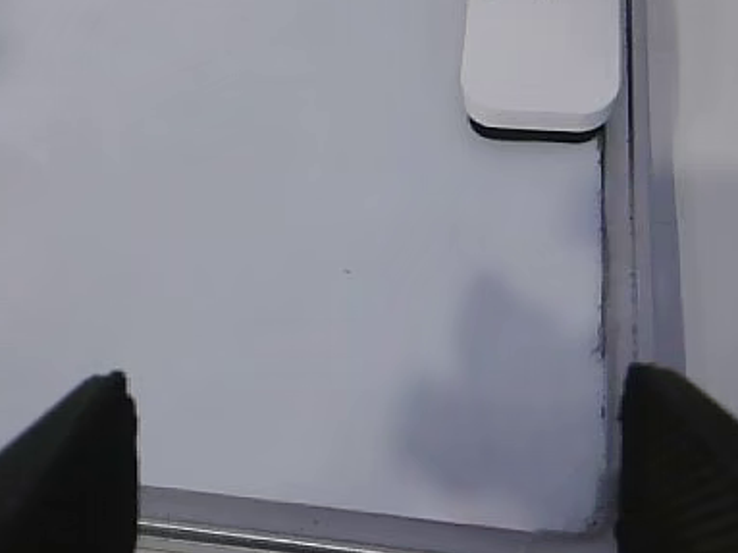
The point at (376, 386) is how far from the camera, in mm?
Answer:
About 332 mm
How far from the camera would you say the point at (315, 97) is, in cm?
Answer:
About 40.7 cm
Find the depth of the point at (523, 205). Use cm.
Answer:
About 36.8 cm
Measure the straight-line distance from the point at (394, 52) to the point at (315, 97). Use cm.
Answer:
About 4.3 cm
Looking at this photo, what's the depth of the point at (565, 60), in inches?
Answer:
About 15.0 in
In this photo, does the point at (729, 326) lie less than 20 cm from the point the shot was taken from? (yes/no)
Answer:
No
